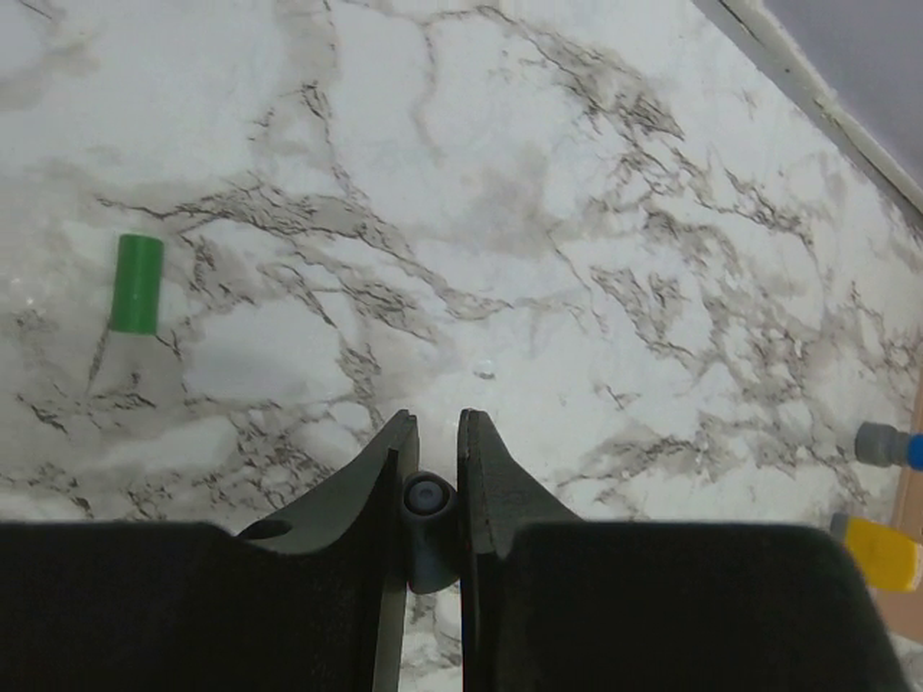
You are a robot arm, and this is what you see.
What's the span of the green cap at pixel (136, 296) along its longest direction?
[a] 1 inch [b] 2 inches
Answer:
[a]
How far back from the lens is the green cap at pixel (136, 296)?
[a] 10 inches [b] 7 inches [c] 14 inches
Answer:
[b]
